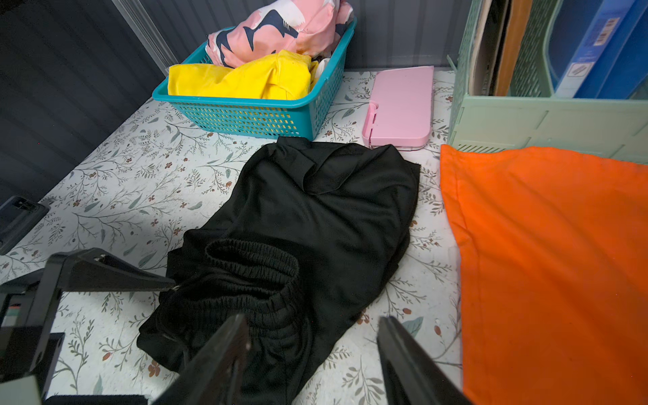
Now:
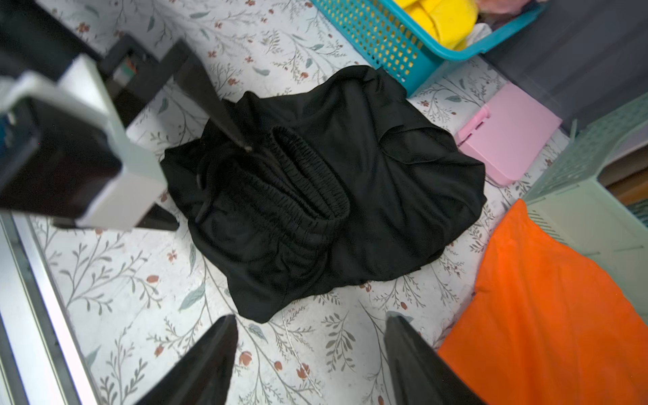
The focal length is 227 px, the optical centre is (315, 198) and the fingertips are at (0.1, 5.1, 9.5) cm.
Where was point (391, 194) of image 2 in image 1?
[337, 222]
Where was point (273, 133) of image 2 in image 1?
[208, 252]
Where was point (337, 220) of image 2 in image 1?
[289, 285]
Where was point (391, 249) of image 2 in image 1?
[360, 270]
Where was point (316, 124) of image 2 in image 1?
[248, 215]
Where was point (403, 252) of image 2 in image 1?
[369, 266]
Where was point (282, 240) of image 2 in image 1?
[261, 335]
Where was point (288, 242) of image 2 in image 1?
[266, 333]
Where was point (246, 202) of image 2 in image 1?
[215, 324]
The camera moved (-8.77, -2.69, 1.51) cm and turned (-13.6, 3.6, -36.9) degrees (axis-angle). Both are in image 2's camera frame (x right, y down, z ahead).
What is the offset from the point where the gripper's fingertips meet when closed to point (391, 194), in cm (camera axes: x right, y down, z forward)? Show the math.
Match in image 1: (337, 222)
Lens distortion: small
Corrected for the turn = (337, 222) rotated by (13.6, -3.6, 36.9) degrees = (322, 175)
Disparity in x = 322 - 391 = -69 px
Pixels from centre = 322 - 315 = 7 px
Depth = (focal length * move right - pixels from centre * move ahead) / disparity = (227 * (-8.77) - 7 * 1.51) / (-69) = (-1990.79 - 10.57) / (-69) = -2001.36 / (-69) = 29.0 cm
Right of the camera = (x - centre x) * depth / focal length = (391 - 315) * 29.0 / 227 = 9.7 cm
Down from the camera = (y - centre y) * depth / focal length = (194 - 198) * 29.0 / 227 = -0.5 cm
From the fingertips = (right, down, depth) - fingertips = (9.7, -0.5, 29.0) - (0.1, 5.1, 9.5) = (9.6, -5.6, 19.5) cm
Would closing now pinch that exact spot? no
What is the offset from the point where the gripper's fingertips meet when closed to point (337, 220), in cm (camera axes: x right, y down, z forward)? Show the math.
Match in image 1: (289, 285)
Lens distortion: small
Corrected for the turn = (289, 285) rotated by (13.6, -3.6, 36.9) degrees = (248, 196)
Disparity in x = 248 - 337 = -89 px
Pixels from centre = 248 - 315 = -67 px
Depth = (focal length * move right - pixels from centre * move ahead) / disparity = (227 * (-8.77) - (-67) * 1.51) / (-89) = (-1990.79 - (-101.17)) / (-89) = -1889.62 / (-89) = 21.2 cm
Right of the camera ≈ 2.1 cm
Down from the camera ≈ 1.9 cm
From the fingertips = (right, down, depth) - fingertips = (2.1, 1.9, 21.2) - (0.1, 5.1, 9.5) = (2.0, -3.2, 11.7) cm
Would closing now pinch that exact spot? no
